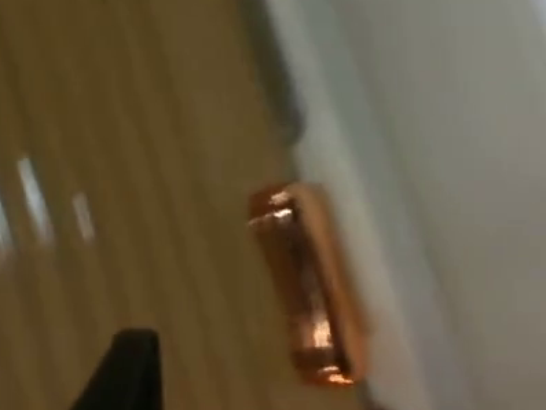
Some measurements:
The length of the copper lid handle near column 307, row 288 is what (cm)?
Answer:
4.3cm
